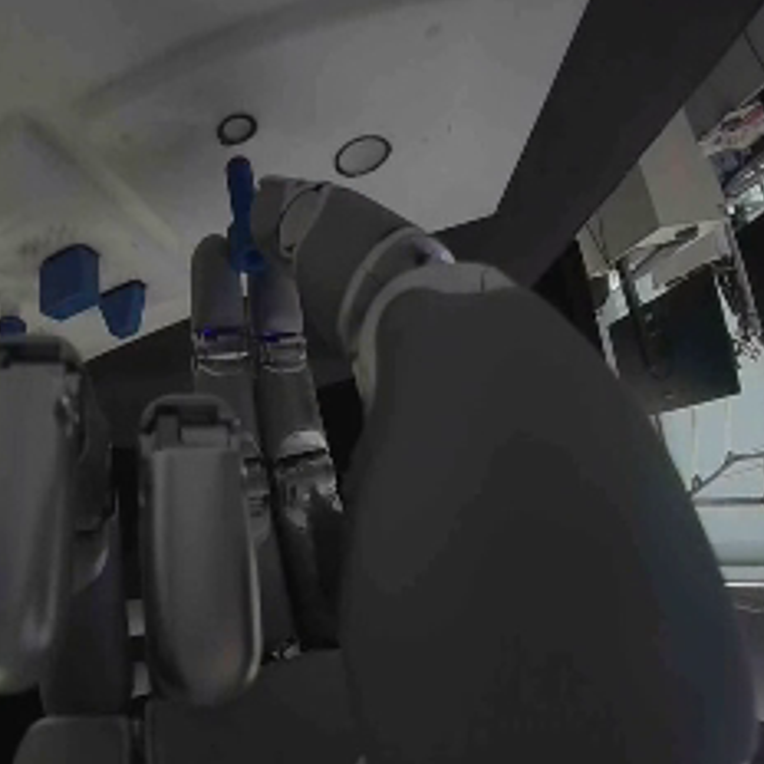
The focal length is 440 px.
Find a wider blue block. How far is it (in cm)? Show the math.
Location: (70, 288)
Opposite edges: (69, 248), (69, 317)
Apparent span = 317 - 248 = 69 px
Physical span ≈ 2.1 cm
Distance from the camera = focal length × physical span / apparent span = 440 × 2.1 / 69 = 13.4 cm
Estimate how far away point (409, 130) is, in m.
0.158
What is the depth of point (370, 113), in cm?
14.0
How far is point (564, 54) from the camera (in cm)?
14.4
